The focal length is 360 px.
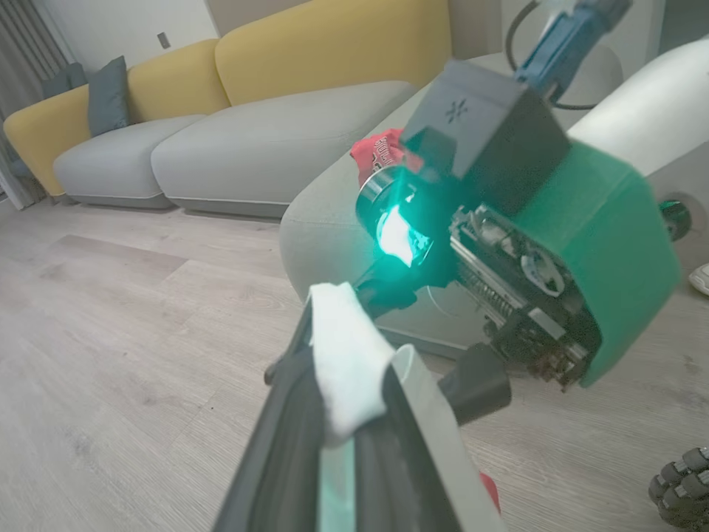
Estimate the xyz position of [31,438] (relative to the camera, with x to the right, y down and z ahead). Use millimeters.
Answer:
(-835, 448, 884)

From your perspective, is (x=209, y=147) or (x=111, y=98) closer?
(x=209, y=147)

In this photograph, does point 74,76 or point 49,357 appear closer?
point 49,357

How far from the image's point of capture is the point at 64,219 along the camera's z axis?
7.719ft

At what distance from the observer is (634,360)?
2.173 feet

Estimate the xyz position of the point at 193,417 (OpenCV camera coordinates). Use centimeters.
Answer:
(-37.3, 34.9, 82.1)

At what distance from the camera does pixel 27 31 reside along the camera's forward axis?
2.872 meters

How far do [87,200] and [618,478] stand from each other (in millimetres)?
2994

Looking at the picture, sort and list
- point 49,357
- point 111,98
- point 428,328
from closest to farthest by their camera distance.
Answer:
point 428,328 → point 49,357 → point 111,98

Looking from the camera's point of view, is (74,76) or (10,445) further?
(74,76)

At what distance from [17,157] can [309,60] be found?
2.854m

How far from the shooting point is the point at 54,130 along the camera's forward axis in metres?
2.402

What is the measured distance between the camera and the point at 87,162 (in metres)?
2.014

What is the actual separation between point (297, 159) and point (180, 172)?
0.726m

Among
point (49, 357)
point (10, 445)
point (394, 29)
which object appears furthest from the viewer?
point (394, 29)

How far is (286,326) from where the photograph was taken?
0.979 meters

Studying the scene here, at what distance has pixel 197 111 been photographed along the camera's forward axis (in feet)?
7.025

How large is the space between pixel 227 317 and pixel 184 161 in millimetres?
833

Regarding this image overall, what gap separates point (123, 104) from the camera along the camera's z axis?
7.675 feet

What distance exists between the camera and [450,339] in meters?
0.654

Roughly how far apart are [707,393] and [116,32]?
12.510 ft

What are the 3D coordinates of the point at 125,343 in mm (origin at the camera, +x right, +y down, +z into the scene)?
(-717, 244, 1102)

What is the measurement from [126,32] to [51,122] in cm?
89.8
